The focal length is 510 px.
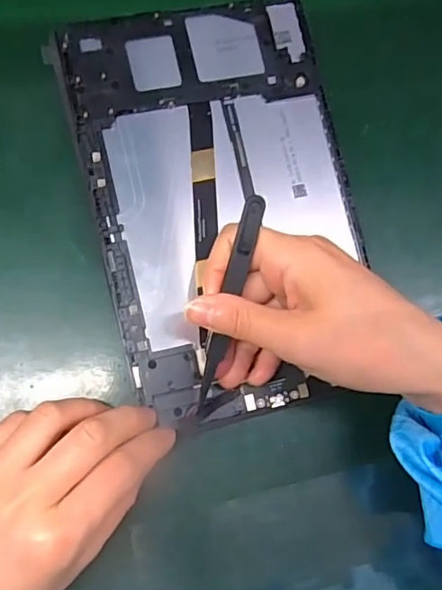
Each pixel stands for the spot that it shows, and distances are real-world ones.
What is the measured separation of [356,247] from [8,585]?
0.25m

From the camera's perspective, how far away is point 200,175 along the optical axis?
30.3 centimetres

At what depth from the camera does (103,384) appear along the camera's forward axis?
0.28 m

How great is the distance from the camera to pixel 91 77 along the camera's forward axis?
0.30 metres

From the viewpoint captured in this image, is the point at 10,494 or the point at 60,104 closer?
the point at 10,494

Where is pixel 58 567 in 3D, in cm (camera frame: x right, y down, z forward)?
(-6.9, 11.5, 20.5)

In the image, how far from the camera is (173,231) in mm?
294

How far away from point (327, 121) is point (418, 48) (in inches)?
3.60

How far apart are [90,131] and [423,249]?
0.22 metres

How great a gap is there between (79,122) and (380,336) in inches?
7.99

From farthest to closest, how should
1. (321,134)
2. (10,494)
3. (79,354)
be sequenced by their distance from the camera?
(321,134)
(79,354)
(10,494)

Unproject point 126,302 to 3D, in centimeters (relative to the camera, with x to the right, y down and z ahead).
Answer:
(-5.3, 0.4, 28.3)

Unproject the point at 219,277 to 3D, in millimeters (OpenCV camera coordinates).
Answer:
(-1, -8, 255)

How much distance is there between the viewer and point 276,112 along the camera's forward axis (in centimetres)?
31.8

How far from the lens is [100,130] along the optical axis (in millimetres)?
297

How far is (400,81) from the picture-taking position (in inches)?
13.67

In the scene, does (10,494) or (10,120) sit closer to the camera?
(10,494)

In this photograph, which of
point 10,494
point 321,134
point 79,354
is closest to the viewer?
point 10,494

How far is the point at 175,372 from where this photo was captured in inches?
11.00

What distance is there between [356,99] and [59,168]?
19.2 centimetres

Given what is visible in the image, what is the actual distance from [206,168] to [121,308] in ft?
0.32

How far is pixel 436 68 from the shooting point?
35.4 centimetres
